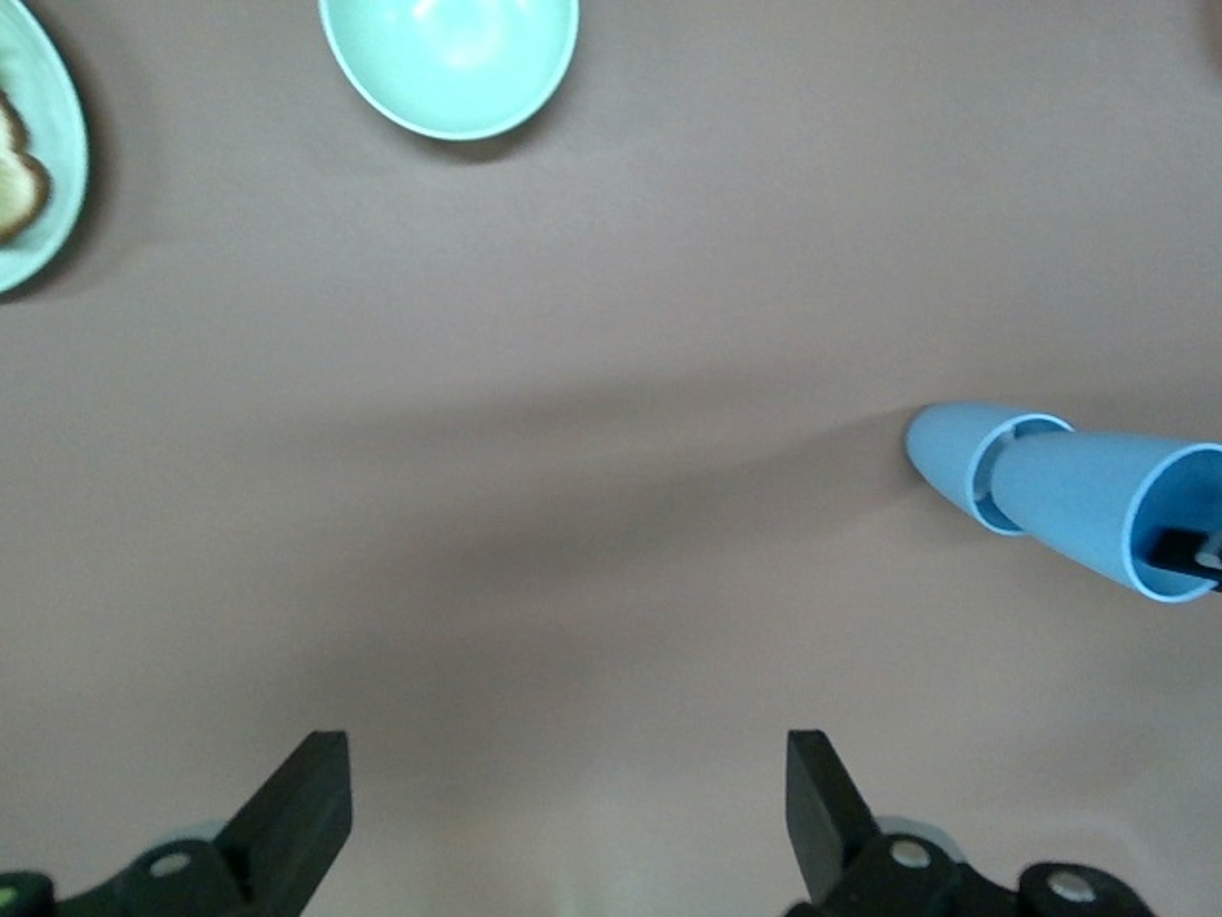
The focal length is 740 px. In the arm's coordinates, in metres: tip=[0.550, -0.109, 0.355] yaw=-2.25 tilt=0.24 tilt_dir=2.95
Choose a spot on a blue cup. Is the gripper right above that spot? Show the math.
Blue cup: pixel (1096, 495)
Spot straight below the gripper: (540, 403)
Gap right in the image ≈ 0.271 m
Gap up in the image ≈ -0.017 m
Image right, in the arm's axes = (cos(yaw), sin(yaw)) = (cos(-2.25), sin(-2.25)) = (-0.628, -0.778)
Image up, in the arm's axes = (-sin(yaw), cos(yaw)) = (0.778, -0.628)
Move = gap right · image right + gap up · image up = 0.271 · (-0.628, -0.778) + (-0.017) · (0.778, -0.628) = (-0.183, -0.200) m
Goal = tip + move = (0.550, -0.109) + (-0.183, -0.200) = (0.367, -0.309) m
Distance to move = √((-0.183)² + (-0.200)²) = 0.271 m
Lined up (within 0.02 m)? 0.271 ≥ 0.02, so no
